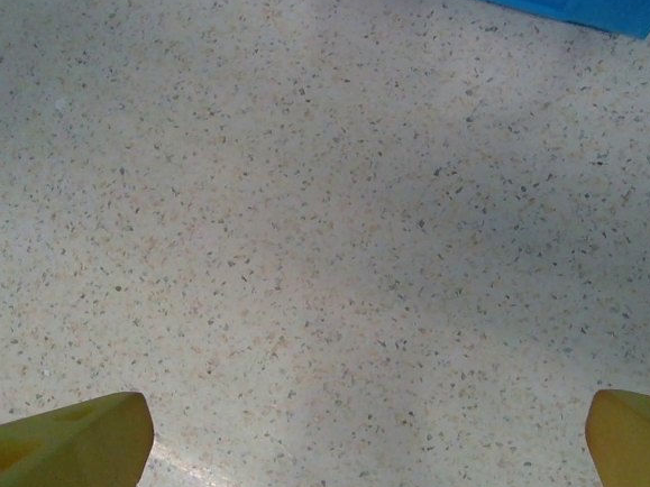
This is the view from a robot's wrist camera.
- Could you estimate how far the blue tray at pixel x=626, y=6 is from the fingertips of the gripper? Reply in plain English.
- Around 227 millimeters, I'd say.
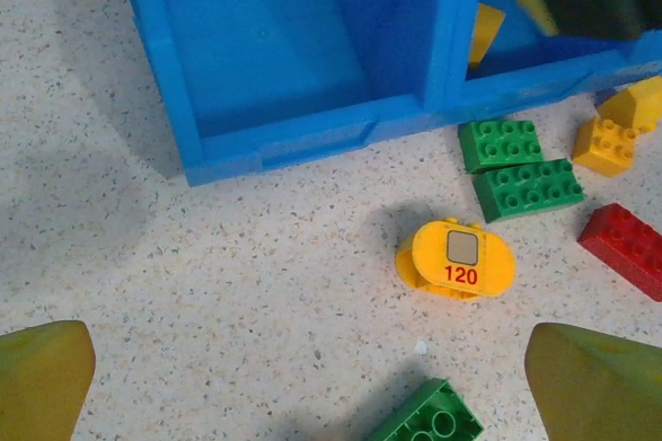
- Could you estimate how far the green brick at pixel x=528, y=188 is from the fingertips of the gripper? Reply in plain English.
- Around 250 millimeters, I'd say.
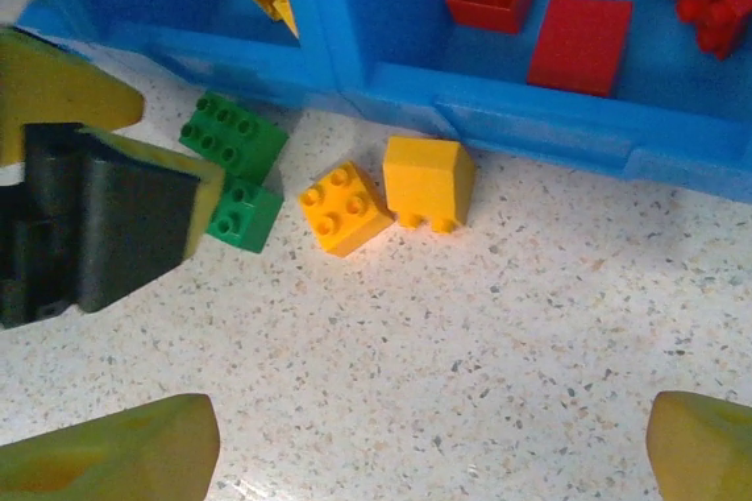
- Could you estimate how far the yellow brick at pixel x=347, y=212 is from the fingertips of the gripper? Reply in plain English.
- Around 144 millimeters, I'd say.
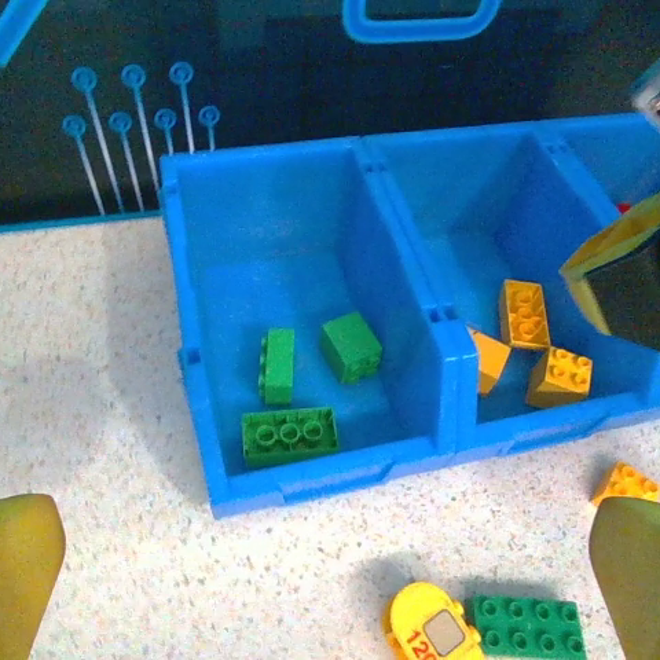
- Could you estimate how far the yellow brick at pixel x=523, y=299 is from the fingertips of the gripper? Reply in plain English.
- Around 397 millimeters, I'd say.
